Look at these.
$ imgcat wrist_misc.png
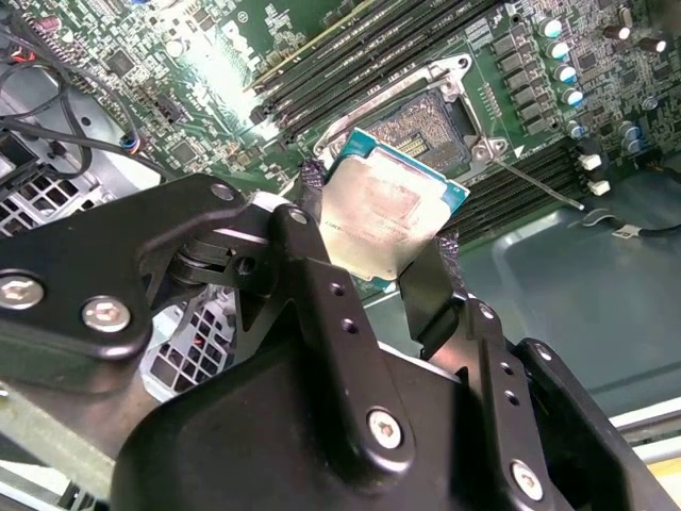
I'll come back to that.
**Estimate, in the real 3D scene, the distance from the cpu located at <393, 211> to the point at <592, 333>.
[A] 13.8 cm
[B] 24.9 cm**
[A]

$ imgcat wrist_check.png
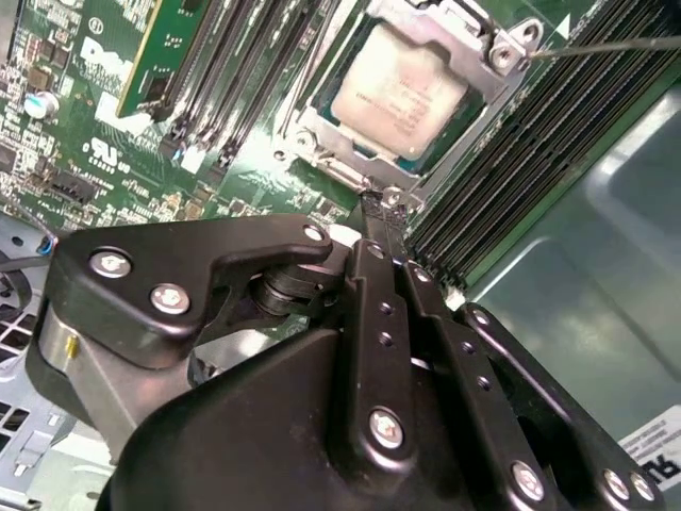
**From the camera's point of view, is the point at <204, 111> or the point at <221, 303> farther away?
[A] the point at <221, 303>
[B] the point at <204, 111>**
[B]

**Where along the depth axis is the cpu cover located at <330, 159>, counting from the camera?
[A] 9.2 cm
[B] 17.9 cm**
[B]

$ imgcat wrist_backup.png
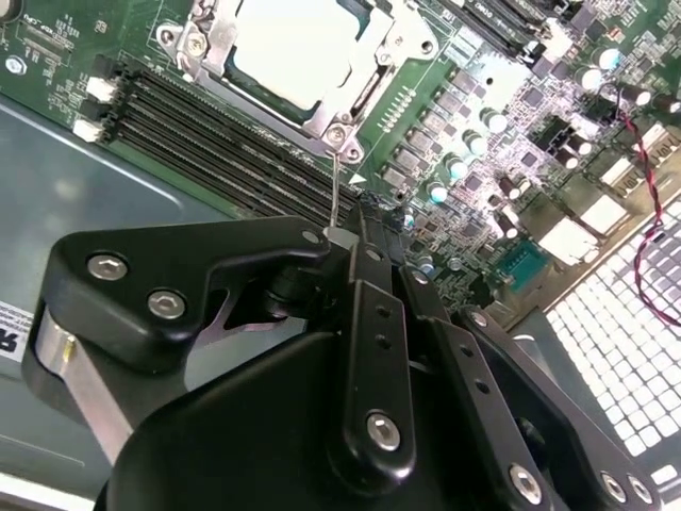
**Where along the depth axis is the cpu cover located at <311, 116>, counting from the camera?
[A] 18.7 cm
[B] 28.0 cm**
[A]

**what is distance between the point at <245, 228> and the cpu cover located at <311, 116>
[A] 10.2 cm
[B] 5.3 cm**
[A]

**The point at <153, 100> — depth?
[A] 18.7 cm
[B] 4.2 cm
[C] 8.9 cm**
[A]

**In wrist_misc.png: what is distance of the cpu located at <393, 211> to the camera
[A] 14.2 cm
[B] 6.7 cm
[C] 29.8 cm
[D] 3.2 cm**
[A]

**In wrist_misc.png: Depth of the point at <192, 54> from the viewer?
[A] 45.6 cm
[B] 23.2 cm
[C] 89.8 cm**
[B]

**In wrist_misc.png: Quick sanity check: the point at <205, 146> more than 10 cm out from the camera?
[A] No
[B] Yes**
[B]

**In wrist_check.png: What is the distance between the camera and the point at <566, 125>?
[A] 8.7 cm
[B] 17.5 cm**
[B]

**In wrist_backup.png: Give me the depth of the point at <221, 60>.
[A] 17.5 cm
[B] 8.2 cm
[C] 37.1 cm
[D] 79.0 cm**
[A]

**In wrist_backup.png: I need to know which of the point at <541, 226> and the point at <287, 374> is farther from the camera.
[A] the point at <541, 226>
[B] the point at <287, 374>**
[A]

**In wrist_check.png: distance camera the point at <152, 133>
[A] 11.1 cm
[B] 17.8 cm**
[B]

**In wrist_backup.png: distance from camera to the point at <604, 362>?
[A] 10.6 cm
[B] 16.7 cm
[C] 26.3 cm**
[B]

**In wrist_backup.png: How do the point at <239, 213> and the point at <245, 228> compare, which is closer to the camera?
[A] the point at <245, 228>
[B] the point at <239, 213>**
[A]

